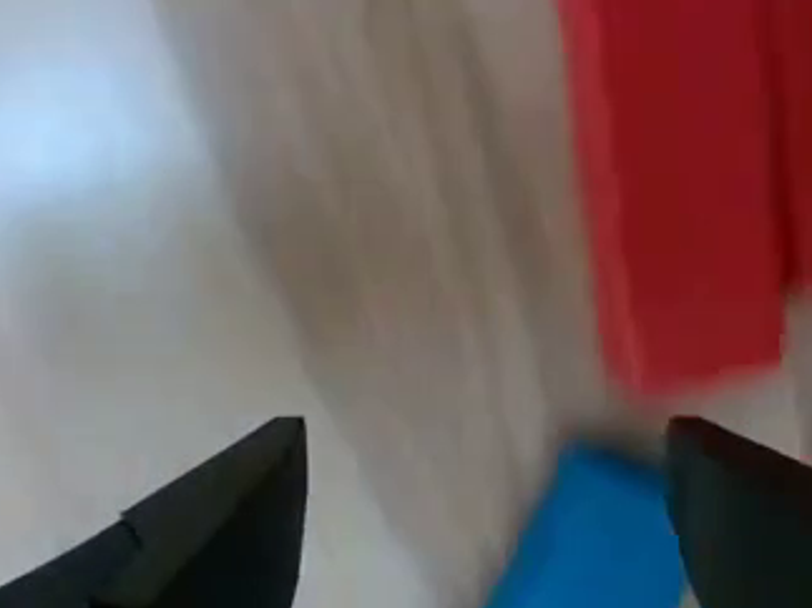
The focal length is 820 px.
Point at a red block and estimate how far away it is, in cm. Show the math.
Position in the image: (730, 101)
Edge pixels: (576, 130), (773, 105)
Apparent size = sqrt((773 - 576)**2 + (130 - 105)**2) = 199 px
True size ~ 3.1 cm
Distance from the camera = focal length * true size / apparent size = 820 * 3.1 / 199 = 12.8 cm
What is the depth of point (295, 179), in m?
0.135
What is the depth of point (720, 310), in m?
0.138
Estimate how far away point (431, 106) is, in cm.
13.4
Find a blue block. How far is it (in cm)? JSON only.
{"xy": [579, 601], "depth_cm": 15.4}
